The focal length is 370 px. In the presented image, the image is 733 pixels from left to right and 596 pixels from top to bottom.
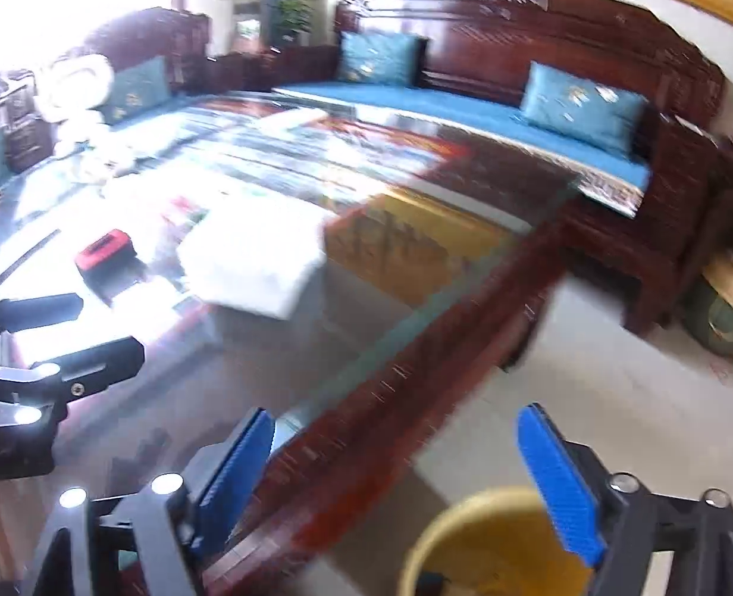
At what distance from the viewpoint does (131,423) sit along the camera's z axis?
0.624 ft

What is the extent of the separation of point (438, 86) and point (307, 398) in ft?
6.102

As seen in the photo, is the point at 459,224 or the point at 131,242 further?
the point at 459,224

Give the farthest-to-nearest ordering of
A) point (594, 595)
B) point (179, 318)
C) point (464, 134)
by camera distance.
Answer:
1. point (464, 134)
2. point (179, 318)
3. point (594, 595)

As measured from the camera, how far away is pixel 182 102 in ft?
5.475

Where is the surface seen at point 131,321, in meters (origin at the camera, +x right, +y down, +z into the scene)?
(-0.196, 0.018, 0.259)

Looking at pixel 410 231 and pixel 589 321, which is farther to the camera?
pixel 589 321

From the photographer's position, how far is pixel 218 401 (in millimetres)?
209

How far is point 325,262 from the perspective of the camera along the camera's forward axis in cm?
32.1

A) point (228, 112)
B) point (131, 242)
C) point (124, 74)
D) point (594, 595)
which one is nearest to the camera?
point (594, 595)

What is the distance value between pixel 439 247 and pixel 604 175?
83.5cm

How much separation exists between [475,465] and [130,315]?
67.4 centimetres

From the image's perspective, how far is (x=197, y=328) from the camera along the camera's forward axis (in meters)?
0.256

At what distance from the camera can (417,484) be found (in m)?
0.645

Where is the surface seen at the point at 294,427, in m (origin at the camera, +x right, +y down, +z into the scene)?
(-0.042, 0.074, 0.199)

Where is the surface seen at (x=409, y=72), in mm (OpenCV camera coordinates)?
(198, -1168, 1622)

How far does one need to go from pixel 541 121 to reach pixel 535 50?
405 mm

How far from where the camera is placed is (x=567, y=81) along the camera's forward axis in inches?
43.40

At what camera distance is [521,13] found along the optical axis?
3.769 ft

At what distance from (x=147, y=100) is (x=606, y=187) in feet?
7.563

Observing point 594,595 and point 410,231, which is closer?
point 594,595

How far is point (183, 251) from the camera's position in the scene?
0.815 ft

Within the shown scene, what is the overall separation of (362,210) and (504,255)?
162 millimetres
